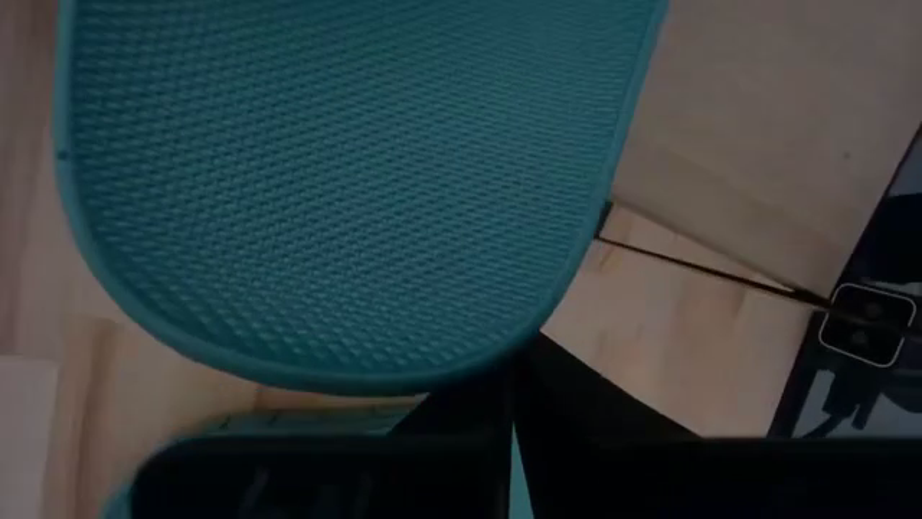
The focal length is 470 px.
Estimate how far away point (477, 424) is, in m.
0.060
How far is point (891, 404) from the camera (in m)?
0.273
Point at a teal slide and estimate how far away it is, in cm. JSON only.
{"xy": [288, 359], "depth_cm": 7.6}
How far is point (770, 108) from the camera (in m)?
0.280
